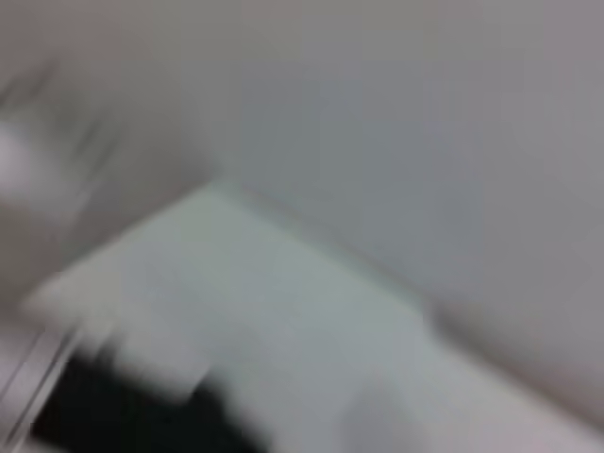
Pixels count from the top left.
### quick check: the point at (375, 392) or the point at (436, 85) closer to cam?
the point at (436, 85)

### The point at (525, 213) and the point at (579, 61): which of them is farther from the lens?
the point at (525, 213)

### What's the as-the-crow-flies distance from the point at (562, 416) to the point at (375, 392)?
14.8 centimetres

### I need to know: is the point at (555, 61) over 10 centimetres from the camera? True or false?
true

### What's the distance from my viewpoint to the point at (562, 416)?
45.2 centimetres

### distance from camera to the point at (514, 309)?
48.0 centimetres

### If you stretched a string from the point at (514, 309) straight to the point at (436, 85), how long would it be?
19.9 centimetres

